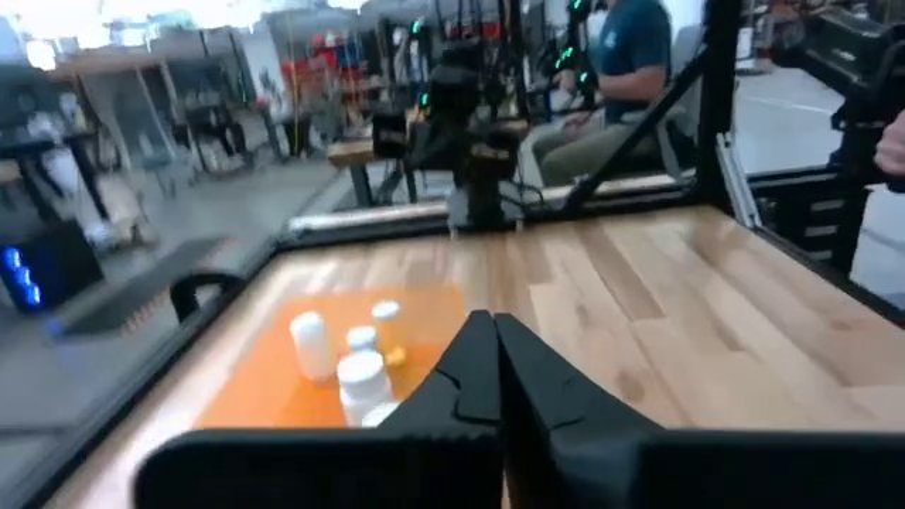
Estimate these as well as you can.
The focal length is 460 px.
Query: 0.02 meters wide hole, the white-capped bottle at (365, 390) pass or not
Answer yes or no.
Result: no
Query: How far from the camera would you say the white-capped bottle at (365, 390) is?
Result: 0.338 meters
